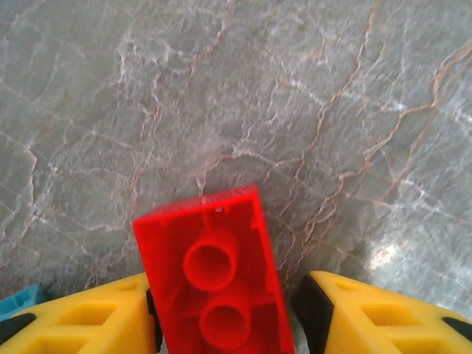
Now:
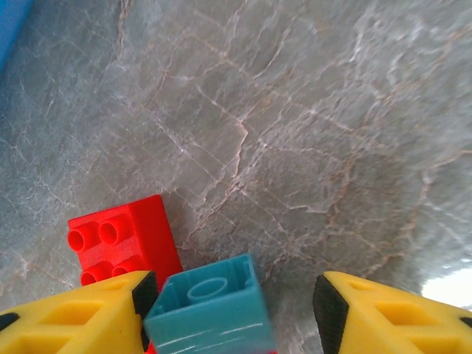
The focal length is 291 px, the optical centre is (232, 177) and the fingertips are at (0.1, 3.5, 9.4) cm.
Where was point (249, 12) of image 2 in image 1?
[18, 37]
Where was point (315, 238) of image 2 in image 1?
[118, 256]
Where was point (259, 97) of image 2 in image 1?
[42, 122]
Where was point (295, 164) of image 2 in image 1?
[87, 184]
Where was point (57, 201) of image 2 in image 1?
out of view
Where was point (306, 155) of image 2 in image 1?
[95, 175]
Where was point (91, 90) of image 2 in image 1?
out of view
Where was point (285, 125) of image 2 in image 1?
[71, 148]
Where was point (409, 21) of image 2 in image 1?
[160, 44]
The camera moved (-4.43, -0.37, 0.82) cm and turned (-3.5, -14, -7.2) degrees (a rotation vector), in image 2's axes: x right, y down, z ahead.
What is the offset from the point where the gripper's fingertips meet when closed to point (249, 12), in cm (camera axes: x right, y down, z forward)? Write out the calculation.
Match in image 1: (18, 37)
Lens distortion: small
With the camera's turn undone = (18, 37) rotated by (3.5, 14, 7.2) degrees = (125, 14)
Parallax in x = 125 − 249 = -124 px
Pixels from centre = 125 − 232 = -107 px
Depth = (focal length × move right − pixels from centre × move ahead) / parallax = (291 × (-4.43) − (-107) × 0.82) / (-124) = (-1289.13 − (-87.74)) / (-124) = -1201.39 / (-124) = 9.7 cm
Right of the camera = (x − centre x) × depth / focal length = (249 − 232) × 9.7 / 291 = 0.6 cm
Down from the camera = (y − centre y) × depth / focal length = (12 − 177) × 9.7 / 291 = -5.5 cm
Offset = (right, down, depth) − fingertips = (0.6, -5.5, 9.7) − (0.1, 3.5, 9.4) = (0.5, -9.0, 0.3) cm
Between the fingers? no
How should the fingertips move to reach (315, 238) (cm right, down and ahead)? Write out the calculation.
Match in image 1: (118, 256)
Lens distortion: small
With the camera's turn undone = (118, 256) rotated by (3.5, 14, 7.2) degrees = (188, 223)
Parallax in x = 188 − 315 = -127 px
Pixels from centre = 188 − 232 = -44 px
Depth = (focal length × move right − pixels from centre × move ahead) / parallax = (291 × (-4.43) − (-44) × 0.82) / (-127) = (-1289.13 − (-36.08)) / (-127) = -1253.05 / (-127) = 9.9 cm
Right of the camera = (x − centre x) × depth / focal length = (315 − 232) × 9.9 / 291 = 2.8 cm
Down from the camera = (y − centre y) × depth / focal length = (238 − 177) × 9.9 / 291 = 2.1 cm
Offset = (right, down, depth) − fingertips = (2.8, 2.1, 9.9) − (0.1, 3.5, 9.4) = (2.7, -1.4, 0.5) cm
Between the fingers? maybe
